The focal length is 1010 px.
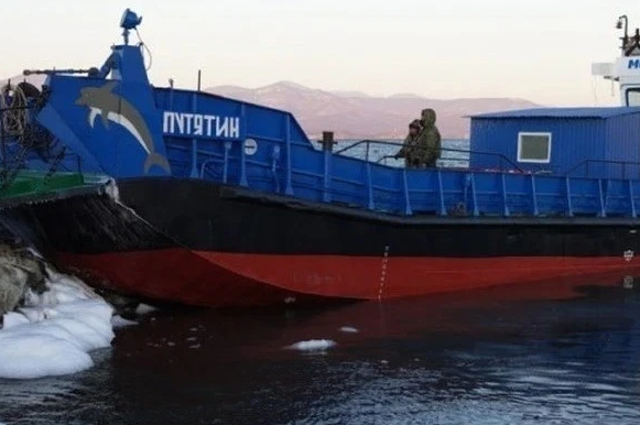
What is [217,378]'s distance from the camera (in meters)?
9.61

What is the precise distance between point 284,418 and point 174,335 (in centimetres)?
356

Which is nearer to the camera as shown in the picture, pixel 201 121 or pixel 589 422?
pixel 589 422

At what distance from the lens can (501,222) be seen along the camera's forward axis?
15.6 m

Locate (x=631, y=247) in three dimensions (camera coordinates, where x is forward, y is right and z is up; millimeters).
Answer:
(18293, 5482, -609)

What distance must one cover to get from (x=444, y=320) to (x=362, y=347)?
2.17m

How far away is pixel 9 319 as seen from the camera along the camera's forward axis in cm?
1054

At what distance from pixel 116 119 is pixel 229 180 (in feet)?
5.82

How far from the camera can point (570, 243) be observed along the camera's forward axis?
17072 millimetres

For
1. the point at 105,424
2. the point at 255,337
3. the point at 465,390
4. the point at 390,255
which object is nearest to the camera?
the point at 105,424

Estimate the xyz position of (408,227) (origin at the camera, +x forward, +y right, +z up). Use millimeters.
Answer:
(14341, 1233, -208)

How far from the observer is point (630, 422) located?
28.6 feet

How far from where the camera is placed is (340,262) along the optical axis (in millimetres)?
13835

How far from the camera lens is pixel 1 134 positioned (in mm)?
11613

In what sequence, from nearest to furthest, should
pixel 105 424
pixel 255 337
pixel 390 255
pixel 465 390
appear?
pixel 105 424
pixel 465 390
pixel 255 337
pixel 390 255

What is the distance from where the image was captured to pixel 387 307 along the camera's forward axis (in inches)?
548

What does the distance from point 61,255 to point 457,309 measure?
5.39 metres

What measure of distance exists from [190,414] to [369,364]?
8.56 feet

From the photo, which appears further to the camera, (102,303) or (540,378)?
(102,303)

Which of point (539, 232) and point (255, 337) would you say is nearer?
point (255, 337)

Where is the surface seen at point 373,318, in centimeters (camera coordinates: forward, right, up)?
(1306, 69, -136)

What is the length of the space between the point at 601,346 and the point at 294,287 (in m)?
3.90

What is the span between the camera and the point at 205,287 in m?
12.8
